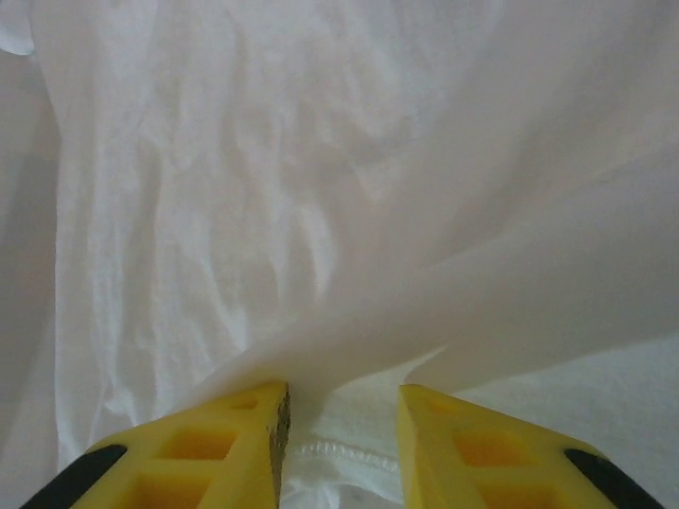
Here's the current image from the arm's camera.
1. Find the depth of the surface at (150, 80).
9.9 in.
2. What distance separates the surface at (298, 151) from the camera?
7.2 in.
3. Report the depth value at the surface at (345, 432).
4.5 in.
